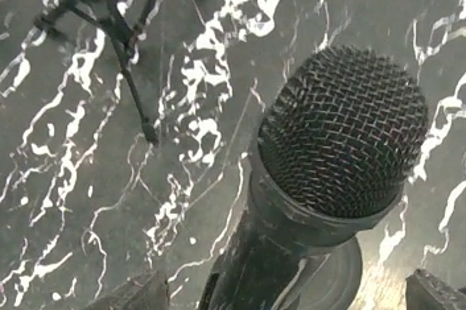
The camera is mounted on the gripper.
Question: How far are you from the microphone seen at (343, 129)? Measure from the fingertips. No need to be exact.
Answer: 5 cm.

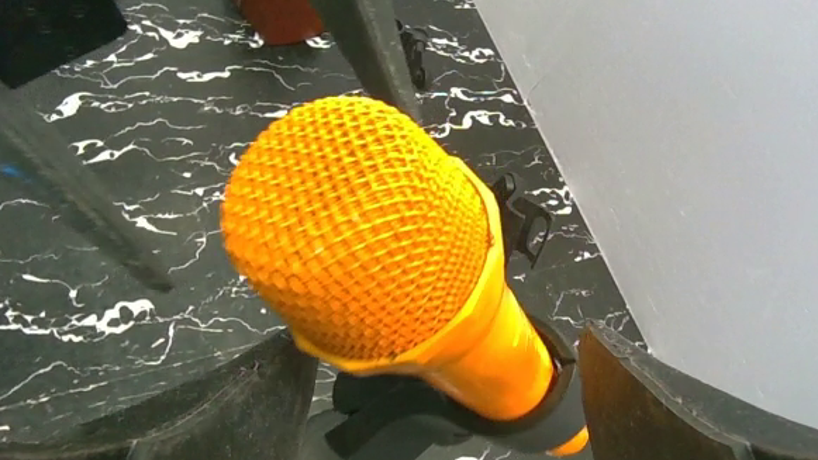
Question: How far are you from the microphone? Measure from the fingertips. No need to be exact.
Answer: 7 cm.

